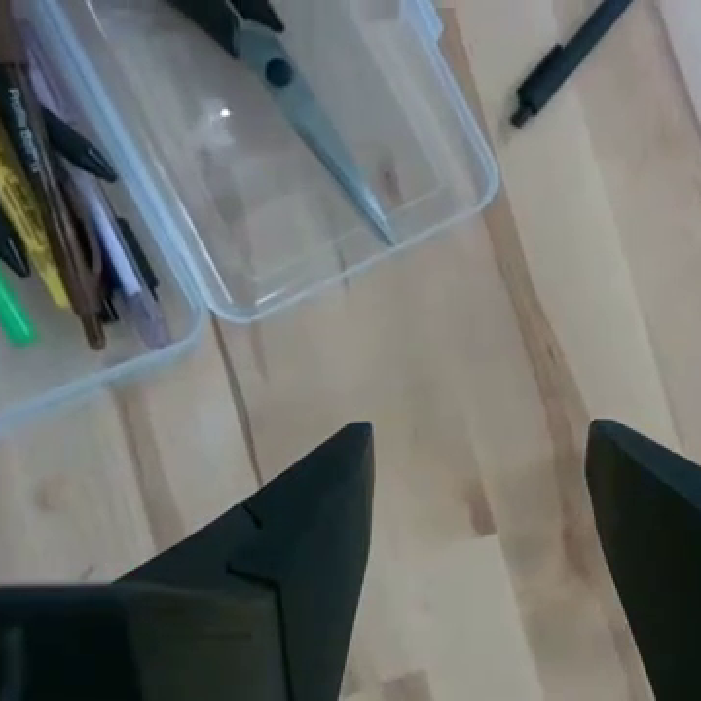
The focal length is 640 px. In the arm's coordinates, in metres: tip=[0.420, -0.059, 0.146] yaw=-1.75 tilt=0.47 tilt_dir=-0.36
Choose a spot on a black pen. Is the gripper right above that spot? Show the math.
Black pen: pixel (571, 57)
Spot straight below the gripper: (429, 433)
Error right in the picture ≈ 0.060 m
Error up in the picture ≈ 0.164 m
Picture right, in the arm's axes = (cos(yaw), sin(yaw)) = (cos(-1.75), sin(-1.75)) = (-0.178, -0.984)
Picture up, in the arm's axes = (-sin(yaw), cos(yaw)) = (0.984, -0.178)
Move = error right × picture right + error up × picture up = 0.060 × (-0.178, -0.984) + 0.164 × (0.984, -0.178) = (0.151, -0.088) m
Goal = tip + move = (0.420, -0.059) + (0.151, -0.088) = (0.571, -0.147) m
Distance to move = √(0.151² + (-0.088)²) = 0.175 m
Lined up (within 0.02 m)? 0.175 ≥ 0.02, so no
